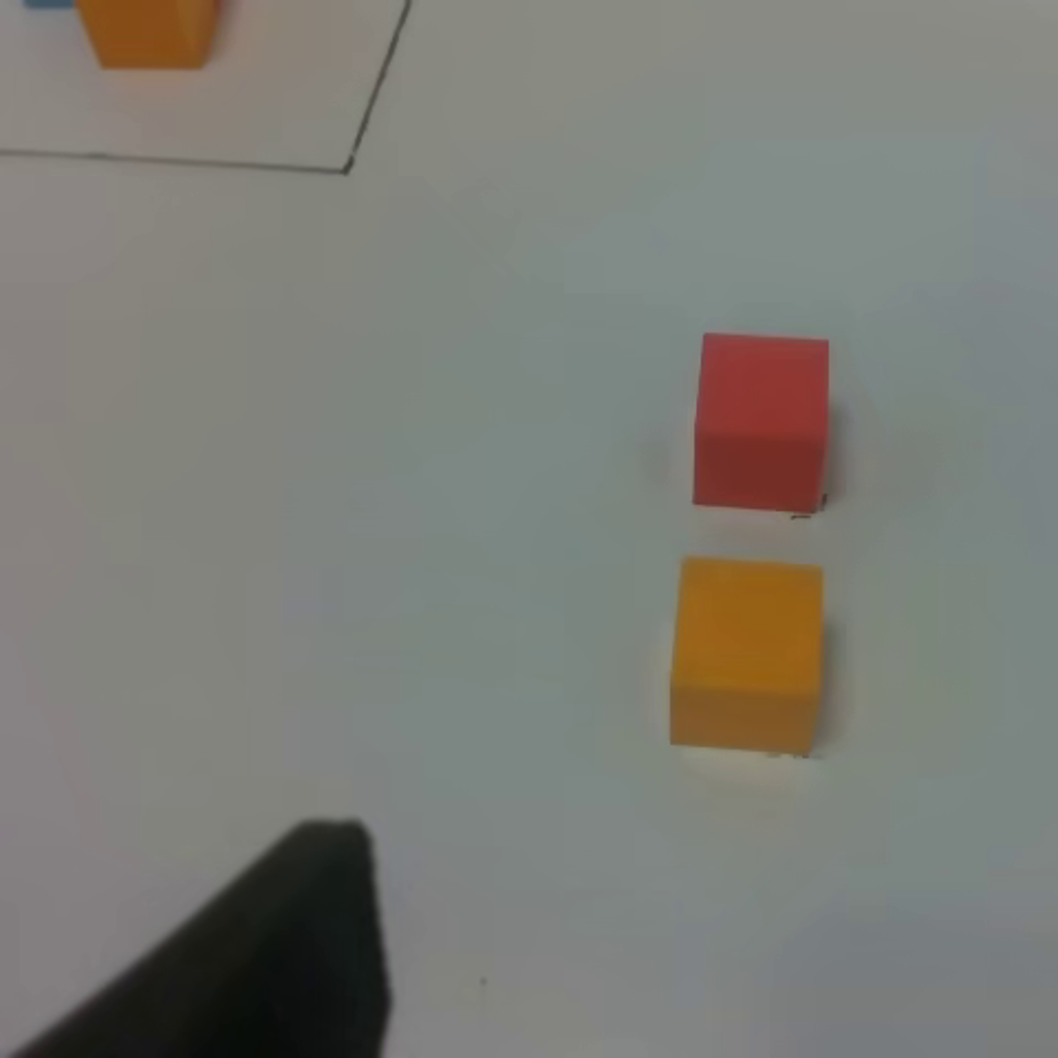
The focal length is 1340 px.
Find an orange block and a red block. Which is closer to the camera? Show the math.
Orange block: at (750, 655), depth ≈ 36.5 cm
Red block: at (763, 419), depth ≈ 41.0 cm
Compare the depths: 36.5 < 41.0
Closer to the camera: orange block
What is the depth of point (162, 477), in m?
0.441
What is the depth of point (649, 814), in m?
0.381
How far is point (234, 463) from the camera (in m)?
0.445
